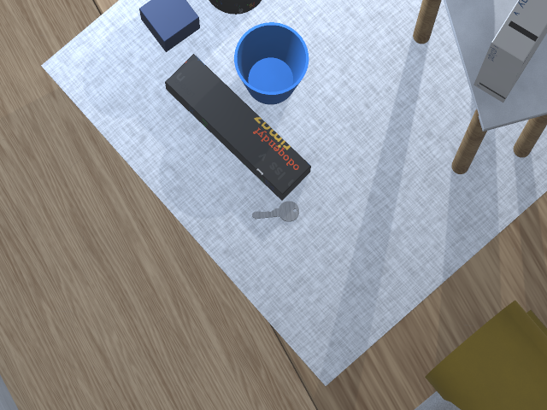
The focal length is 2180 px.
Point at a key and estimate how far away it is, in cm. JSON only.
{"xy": [280, 212], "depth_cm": 241.7}
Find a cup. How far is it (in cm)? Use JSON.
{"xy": [271, 61], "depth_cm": 244.8}
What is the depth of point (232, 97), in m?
2.40
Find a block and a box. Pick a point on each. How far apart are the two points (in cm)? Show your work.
Block: at (169, 20), depth ≈ 241.0 cm
Box: at (238, 127), depth ≈ 239.9 cm
Difference across the image ≈ 14.1 cm
Depth difference = 241.0 - 239.9 = 1.1 cm
Total distance = √(difference across the image² + depth difference²) = √(14.1² + 1.1²) = 14.1 cm
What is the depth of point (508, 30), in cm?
200.1
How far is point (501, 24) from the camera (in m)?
2.17
